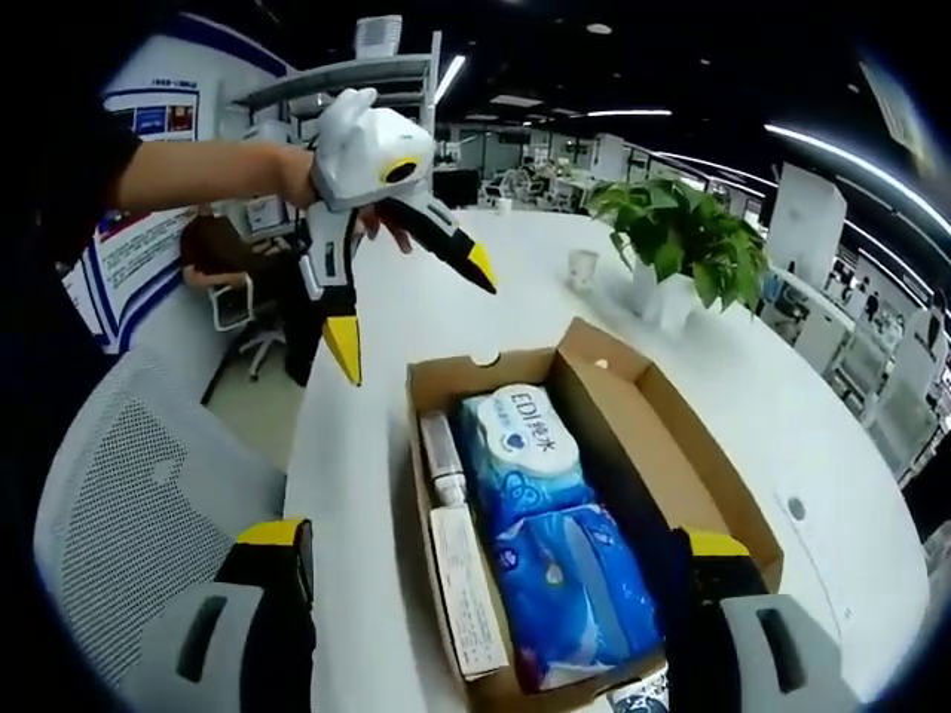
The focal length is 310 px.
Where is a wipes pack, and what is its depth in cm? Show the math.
Location: (520, 446)
Edges: (472, 468), (571, 436)
Size in pixels = √((571 − 472)² + (468 − 436)²) = 104 px
Actual size ≈ 8.8 cm
Distance from the camera = focal length × actual size / size in pixels = 310 × 8.8 / 104 = 26.2 cm
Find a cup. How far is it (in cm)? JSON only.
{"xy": [583, 260], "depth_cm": 63.8}
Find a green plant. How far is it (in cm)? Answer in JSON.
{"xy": [678, 229], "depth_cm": 41.6}
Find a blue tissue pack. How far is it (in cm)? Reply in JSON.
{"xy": [580, 605], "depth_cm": 15.6}
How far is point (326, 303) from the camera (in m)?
0.18
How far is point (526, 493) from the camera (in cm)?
23.0
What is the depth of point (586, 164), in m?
5.23
